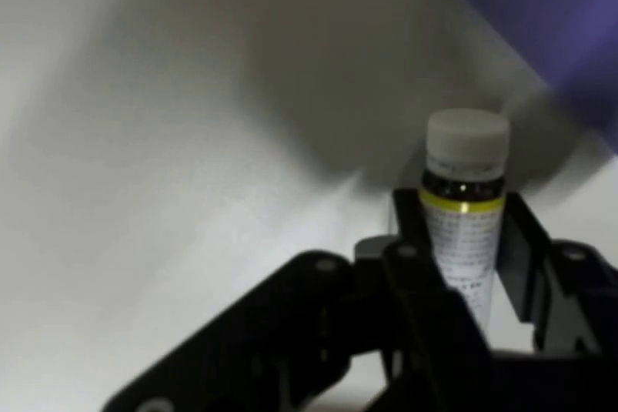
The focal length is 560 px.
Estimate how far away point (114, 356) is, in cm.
18.4
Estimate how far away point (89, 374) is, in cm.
18.6
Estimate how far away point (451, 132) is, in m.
0.148
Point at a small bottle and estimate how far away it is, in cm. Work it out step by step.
Pixel: (462, 183)
Endpoints: (424, 212), (501, 222)
Size in the image = √((501 − 424)² + (222 − 212)²) = 78 px
Physical size ≈ 2.1 cm
Distance from the camera = focal length × physical size ÷ size in the image = 560 × 2.1 ÷ 78 = 15.1 cm
